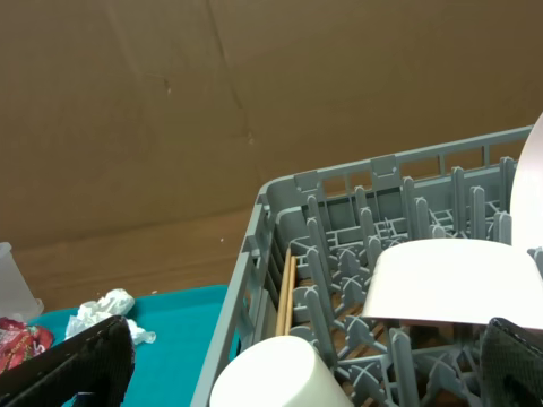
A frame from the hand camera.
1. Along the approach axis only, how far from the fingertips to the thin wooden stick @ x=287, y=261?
Approximately 282 mm
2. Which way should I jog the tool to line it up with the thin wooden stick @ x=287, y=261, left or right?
Left
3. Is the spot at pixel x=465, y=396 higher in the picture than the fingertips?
No
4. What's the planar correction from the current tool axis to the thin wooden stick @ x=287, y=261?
22 mm left; 165 mm down
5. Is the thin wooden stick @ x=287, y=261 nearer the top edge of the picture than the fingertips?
Yes
